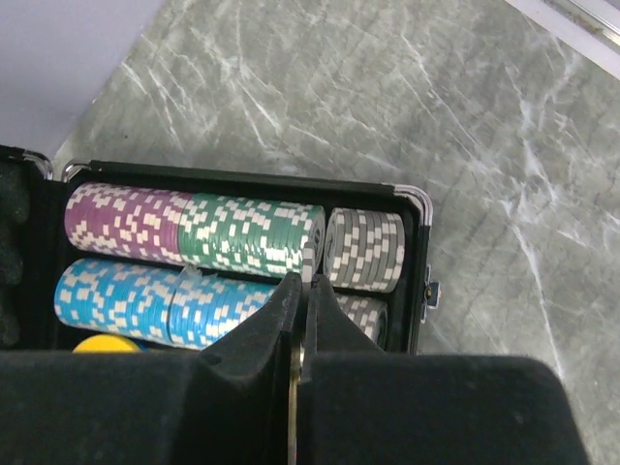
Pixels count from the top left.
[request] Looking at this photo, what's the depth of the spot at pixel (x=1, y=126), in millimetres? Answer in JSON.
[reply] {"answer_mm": 242}
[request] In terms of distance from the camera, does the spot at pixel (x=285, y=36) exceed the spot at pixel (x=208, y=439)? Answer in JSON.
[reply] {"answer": true}
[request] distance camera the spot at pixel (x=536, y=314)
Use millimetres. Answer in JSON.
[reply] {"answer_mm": 222}
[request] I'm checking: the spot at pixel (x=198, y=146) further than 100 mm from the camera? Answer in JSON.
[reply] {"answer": true}
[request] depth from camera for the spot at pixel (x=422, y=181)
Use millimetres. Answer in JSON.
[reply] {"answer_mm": 234}
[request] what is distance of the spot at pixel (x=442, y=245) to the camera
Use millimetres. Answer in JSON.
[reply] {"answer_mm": 232}
